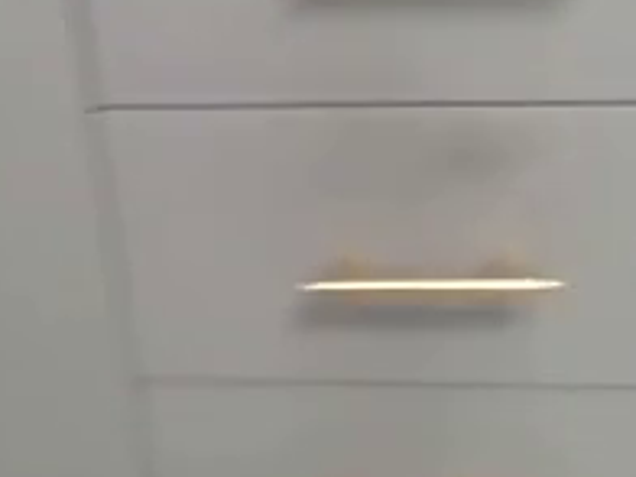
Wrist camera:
<question>What's the z-distance of the spot at [238, 319] from the camera? Answer in a sentence.</question>
<answer>The distance from the camera to the spot at [238, 319] comes out to 75.9 cm.</answer>
<question>What's the depth of the spot at [287, 452] in this frame? Answer in a sentence.</question>
<answer>From the lens, the spot at [287, 452] is about 84.6 cm away.</answer>
<question>Quick one: depth of the spot at [144, 215]? Answer in a sentence.</question>
<answer>By my estimate, the spot at [144, 215] is 70.2 cm from the camera.</answer>
<question>Find the depth of the spot at [400, 342]. Answer in a sentence.</question>
<answer>The depth of the spot at [400, 342] is 77.4 cm.</answer>
<question>Please compare the spot at [79, 352] and the spot at [348, 154] and say which is nearer to the camera. Answer in a sentence.</question>
<answer>Of the two, the spot at [79, 352] and the spot at [348, 154], the one nearest the camera is the spot at [348, 154].</answer>
<question>How far off is the spot at [150, 251] from whoever took this picture? Answer in a sentence.</question>
<answer>From the viewpoint of this photo, the spot at [150, 251] is 72.0 cm away.</answer>
